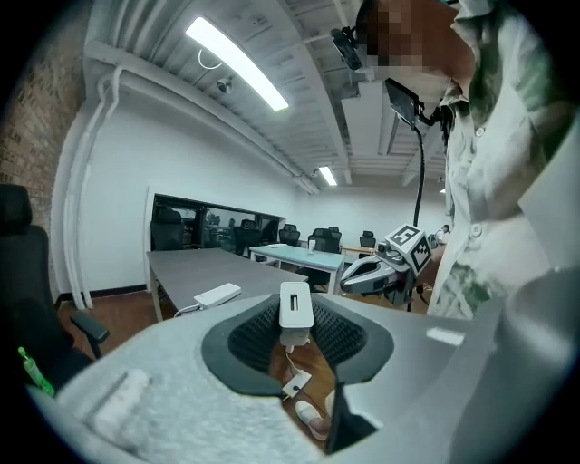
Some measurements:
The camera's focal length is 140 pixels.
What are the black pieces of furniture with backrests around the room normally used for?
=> Sitting on
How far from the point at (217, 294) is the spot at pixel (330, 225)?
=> 14.0 feet
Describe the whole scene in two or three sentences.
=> A wide-angle view shows an office-like room with white walls, tables, black chairs and bright ceiling lights. In the foreground, dark gripper jaws are around a small white block with a slot in its face. On the right, a person in a white and green patterned shirt stands close by, near another gripper with black and white square markers.
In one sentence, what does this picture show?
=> It shows a gripper's view of a small white block between its jaws in a room with tables and chairs, with a person standing on the right.
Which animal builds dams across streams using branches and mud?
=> The beaver
